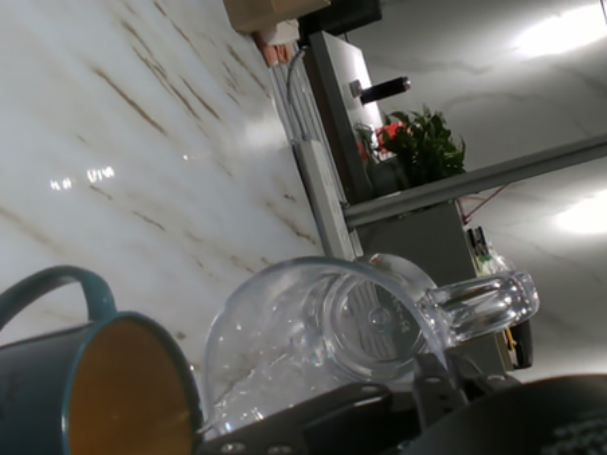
Q: Between the point at <400, 211> and the point at <425, 251>, what's the distance?
1: 55.7 centimeters
2: 479.8 centimeters
3: 234.0 centimeters
4: 114.2 centimeters
A: 4
Q: Which one's nearer, the point at <400, 211> or the point at <451, 124>?
1: the point at <451, 124>
2: the point at <400, 211>
A: 2
Q: Is it more than 500 centimeters from the camera to the point at <425, 251>?
1: No
2: Yes
A: 1
Q: Which is at a greater distance from the camera, the point at <69, 385> or the point at <171, 274>?
1: the point at <171, 274>
2: the point at <69, 385>
A: 1
Q: What's the as-the-crow-flies distance from the point at <171, 274> to the point at <75, 122>?
1: 12.9 centimeters
2: 21.4 centimeters
A: 1
